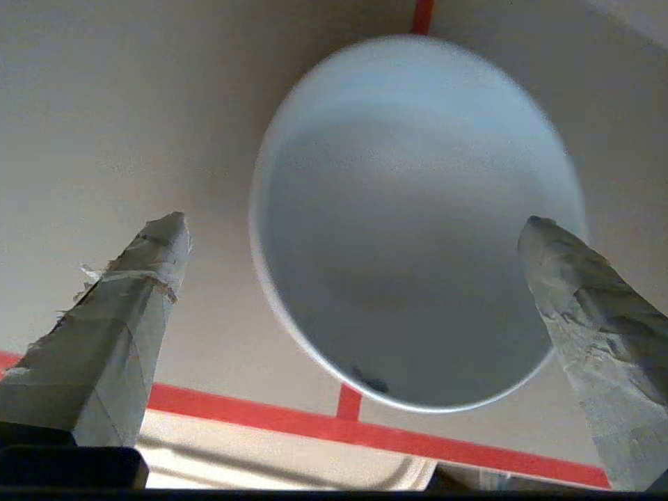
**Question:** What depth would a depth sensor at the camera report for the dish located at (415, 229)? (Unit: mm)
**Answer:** 178 millimeters

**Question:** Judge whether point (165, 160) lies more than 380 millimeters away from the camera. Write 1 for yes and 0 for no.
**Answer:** 0

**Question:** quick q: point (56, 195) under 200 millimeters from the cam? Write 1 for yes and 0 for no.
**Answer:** 1

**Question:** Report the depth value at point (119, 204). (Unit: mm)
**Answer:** 158 millimeters

